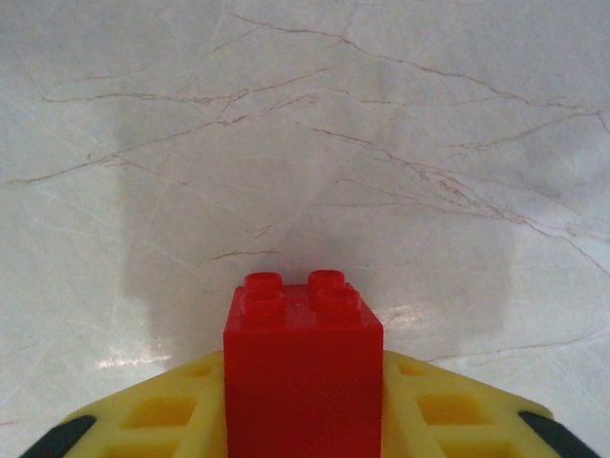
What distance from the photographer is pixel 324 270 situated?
0.330ft

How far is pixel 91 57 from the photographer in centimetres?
9.1

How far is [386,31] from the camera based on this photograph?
9.9 centimetres

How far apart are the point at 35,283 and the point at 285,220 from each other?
66mm

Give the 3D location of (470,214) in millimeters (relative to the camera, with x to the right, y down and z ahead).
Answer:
(47, -4, 109)

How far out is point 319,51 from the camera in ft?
0.321

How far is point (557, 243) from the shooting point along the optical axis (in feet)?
0.374

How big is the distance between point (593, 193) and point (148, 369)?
0.451 ft

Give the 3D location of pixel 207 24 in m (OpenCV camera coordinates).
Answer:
(-0.024, -0.050, 0.093)

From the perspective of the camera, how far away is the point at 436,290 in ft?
0.363

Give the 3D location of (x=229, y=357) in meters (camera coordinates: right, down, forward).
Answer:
(-0.014, 0.024, 0.072)

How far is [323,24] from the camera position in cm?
9.7

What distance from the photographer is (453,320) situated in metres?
0.113

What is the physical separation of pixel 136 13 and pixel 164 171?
0.126ft

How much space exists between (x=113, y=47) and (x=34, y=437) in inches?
4.08

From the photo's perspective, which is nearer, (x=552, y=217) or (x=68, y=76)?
(x=68, y=76)

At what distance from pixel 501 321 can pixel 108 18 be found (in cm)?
13.4

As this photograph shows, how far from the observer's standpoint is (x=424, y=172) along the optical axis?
106 mm

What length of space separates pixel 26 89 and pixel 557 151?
0.464 ft
